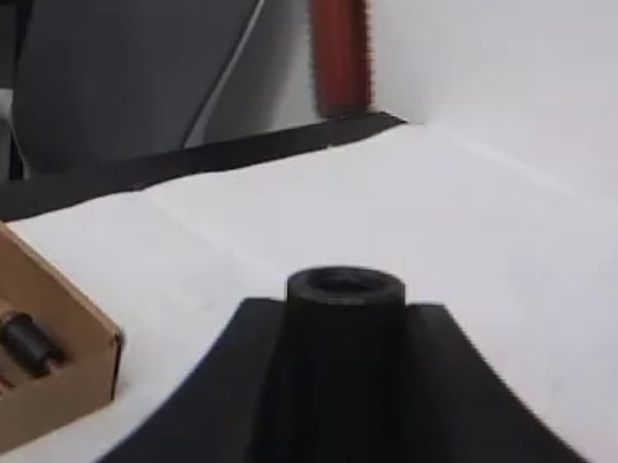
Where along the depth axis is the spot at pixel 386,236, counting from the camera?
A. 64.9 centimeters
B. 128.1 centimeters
A
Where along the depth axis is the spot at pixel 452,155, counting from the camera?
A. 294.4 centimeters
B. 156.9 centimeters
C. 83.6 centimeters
C
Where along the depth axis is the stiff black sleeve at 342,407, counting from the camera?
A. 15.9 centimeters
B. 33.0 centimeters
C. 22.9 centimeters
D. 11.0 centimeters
D
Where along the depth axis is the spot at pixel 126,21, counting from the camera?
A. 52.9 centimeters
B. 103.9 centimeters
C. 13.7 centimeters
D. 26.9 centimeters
B
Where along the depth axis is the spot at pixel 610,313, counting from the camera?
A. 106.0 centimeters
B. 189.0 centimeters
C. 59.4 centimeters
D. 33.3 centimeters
C
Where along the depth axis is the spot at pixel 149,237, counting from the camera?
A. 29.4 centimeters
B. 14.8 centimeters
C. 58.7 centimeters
C
